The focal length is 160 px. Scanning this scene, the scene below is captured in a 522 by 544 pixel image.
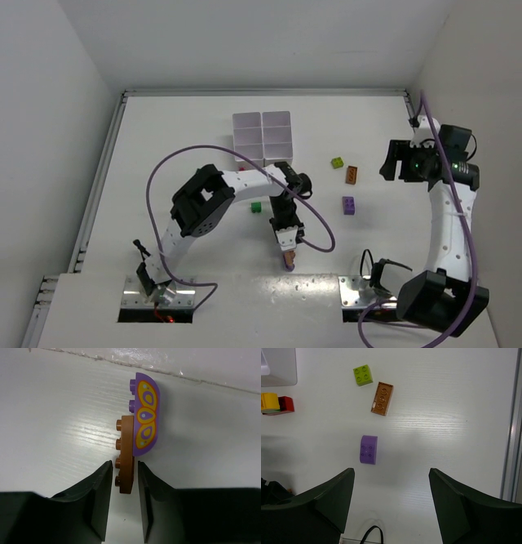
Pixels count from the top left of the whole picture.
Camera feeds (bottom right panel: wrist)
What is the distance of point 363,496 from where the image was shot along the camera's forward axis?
36.9 centimetres

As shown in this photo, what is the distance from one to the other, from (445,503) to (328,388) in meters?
0.352

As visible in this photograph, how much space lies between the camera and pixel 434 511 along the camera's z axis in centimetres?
35.2

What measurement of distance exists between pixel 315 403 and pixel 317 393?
0.022 m

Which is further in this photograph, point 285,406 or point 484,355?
point 285,406

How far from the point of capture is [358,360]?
0.340 meters

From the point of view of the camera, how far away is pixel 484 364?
1.020ft

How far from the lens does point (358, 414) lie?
0.352m

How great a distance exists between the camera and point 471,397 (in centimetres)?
32.0

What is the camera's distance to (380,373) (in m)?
0.337

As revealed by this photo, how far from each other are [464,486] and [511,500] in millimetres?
326

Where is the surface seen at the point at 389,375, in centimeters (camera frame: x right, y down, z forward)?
(-1.0, -15.1, 33.5)

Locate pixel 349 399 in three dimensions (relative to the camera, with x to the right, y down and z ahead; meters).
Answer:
(-0.099, -0.107, 0.351)

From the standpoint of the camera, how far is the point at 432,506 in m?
0.352

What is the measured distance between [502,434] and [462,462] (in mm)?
95

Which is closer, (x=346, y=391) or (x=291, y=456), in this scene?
(x=346, y=391)

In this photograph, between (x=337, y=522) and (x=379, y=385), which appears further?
(x=379, y=385)
